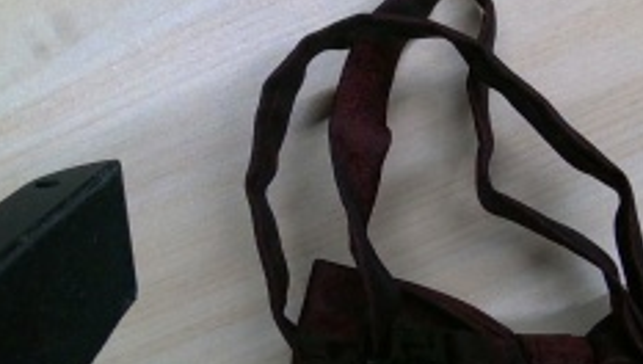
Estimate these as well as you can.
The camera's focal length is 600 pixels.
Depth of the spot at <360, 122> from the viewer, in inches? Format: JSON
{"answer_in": 5.7}
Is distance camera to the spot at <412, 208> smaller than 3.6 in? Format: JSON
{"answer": false}
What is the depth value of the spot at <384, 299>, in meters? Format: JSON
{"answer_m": 0.134}
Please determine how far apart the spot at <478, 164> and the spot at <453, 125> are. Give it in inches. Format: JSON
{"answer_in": 0.5}
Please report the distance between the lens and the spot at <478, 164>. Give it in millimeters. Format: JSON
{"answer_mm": 145}
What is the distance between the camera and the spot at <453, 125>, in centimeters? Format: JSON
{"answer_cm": 15.0}
